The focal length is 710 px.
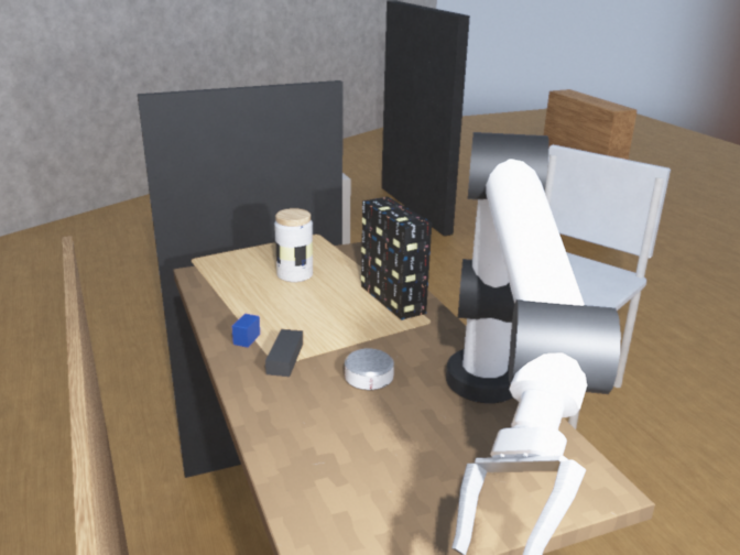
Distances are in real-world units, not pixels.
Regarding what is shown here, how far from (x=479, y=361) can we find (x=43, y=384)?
204.3 centimetres

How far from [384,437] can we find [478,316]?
9.47 inches

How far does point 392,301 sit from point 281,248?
0.915ft

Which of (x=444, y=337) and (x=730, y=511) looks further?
(x=730, y=511)

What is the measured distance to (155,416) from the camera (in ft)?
8.104

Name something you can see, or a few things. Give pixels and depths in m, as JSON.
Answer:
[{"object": "jar", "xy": [294, 245], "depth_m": 1.515}, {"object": "box", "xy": [395, 257], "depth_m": 1.383}, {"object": "block", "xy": [284, 352], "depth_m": 1.245}, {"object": "can", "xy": [369, 369], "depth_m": 1.194}]

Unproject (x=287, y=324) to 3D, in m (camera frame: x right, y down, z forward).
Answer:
(-0.162, 0.093, 1.394)

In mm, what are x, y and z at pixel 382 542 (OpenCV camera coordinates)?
(16, 337, 902)

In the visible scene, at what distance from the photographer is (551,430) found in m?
0.714

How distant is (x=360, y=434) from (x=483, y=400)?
0.218m

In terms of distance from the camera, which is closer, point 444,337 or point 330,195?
point 444,337

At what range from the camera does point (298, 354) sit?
1.293m

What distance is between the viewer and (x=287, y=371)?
1225 mm

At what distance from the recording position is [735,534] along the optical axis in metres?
2.055

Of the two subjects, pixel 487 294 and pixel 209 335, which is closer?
pixel 487 294

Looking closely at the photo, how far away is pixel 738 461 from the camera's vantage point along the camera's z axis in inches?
92.06

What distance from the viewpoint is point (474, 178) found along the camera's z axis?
100.7 centimetres

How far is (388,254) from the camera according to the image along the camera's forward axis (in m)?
1.409
